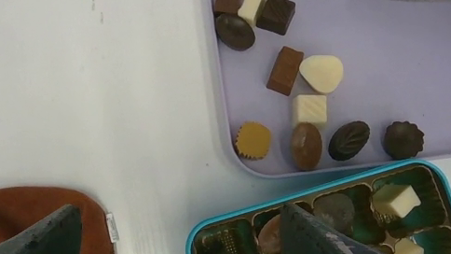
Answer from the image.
The along-axis distance from the fingertips to the reddish-brown cloth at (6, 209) works out to 9.7 cm.
Moving straight along its axis, the tool tip reaches the level of the purple tray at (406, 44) after 21.1 cm.
The off-center distance of the reddish-brown cloth from the gripper centerline is 14.2 cm left.
